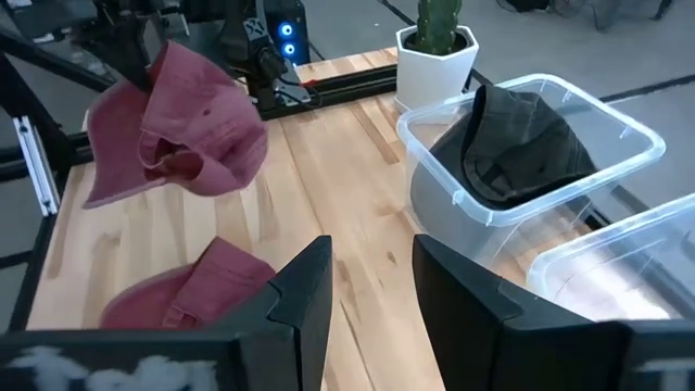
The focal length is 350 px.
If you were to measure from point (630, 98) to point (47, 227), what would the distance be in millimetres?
2914

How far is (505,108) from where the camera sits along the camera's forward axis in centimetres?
42.4

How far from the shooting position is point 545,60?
2598 mm

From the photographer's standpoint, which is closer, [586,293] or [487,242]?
[487,242]

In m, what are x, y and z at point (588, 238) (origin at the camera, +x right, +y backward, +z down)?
(0.214, -0.309, 0.040)

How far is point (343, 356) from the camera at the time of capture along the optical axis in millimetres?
386

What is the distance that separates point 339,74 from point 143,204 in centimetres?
47.5

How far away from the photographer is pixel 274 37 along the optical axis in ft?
7.072

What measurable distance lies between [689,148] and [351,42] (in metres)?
2.310

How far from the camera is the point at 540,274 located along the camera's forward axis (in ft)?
0.929

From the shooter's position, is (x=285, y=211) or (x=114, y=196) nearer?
(x=114, y=196)

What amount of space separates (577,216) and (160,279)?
0.526 meters

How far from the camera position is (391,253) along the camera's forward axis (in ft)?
1.555

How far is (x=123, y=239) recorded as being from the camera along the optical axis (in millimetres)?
504

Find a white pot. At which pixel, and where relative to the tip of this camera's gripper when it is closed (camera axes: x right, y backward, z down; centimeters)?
(432, 80), offset (13.4, -47.6, -20.6)

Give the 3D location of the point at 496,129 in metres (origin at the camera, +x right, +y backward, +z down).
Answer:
(0.186, -0.433, -0.079)

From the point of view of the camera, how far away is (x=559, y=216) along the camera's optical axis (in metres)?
0.433

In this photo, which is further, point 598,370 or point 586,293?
point 586,293
